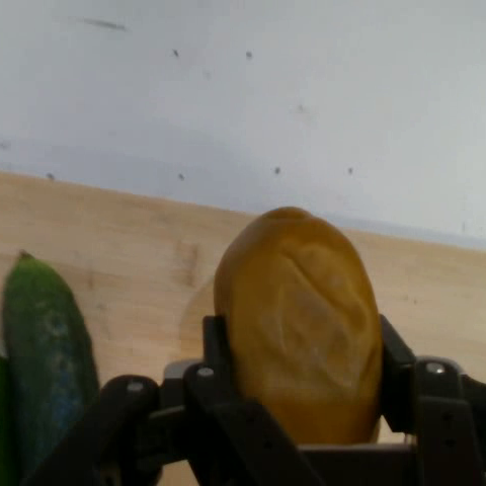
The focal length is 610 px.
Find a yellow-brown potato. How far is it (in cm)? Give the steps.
Location: (299, 314)
Opposite edges: (233, 355), (376, 307)
Apparent size = √((376 - 233)² + (355 - 307)²) = 151 px
Real size ≈ 3.9 cm
Depth = focal length × real size / apparent size = 610 × 3.9 / 151 = 15.8 cm
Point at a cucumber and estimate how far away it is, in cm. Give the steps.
Location: (45, 345)
Opposite edges: (9, 366), (94, 354)
Apparent size = √((94 - 9)² + (366 - 354)²) = 86 px
Real size ≈ 3.6 cm
Depth = focal length × real size / apparent size = 610 × 3.6 / 86 = 25.5 cm
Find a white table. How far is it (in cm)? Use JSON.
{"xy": [262, 91], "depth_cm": 35.5}
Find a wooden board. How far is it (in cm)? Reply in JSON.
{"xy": [110, 243], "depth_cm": 31.9}
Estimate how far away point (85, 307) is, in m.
0.310
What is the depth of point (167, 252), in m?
0.315
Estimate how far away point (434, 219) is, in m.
0.329
